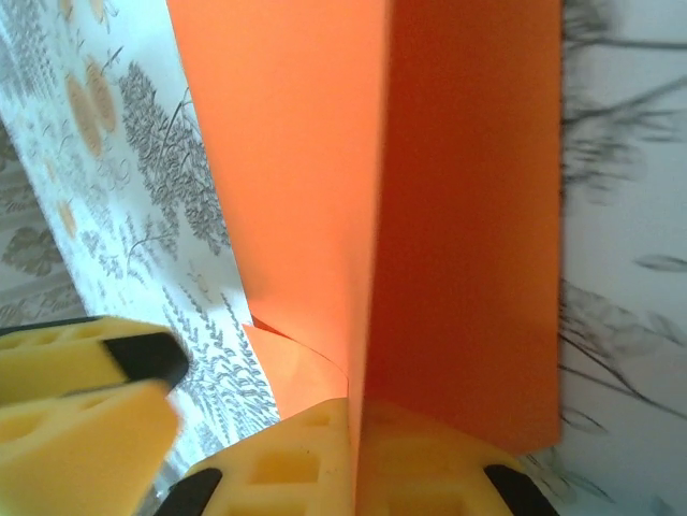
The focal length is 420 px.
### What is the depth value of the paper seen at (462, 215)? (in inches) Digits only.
2.3

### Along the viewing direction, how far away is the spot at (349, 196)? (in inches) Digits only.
3.0

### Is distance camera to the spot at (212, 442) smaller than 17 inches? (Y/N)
Y

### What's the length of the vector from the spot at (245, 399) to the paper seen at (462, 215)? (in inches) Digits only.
5.6

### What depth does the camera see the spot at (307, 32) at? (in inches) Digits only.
2.8

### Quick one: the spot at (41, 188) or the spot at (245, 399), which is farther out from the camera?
spot at (41, 188)

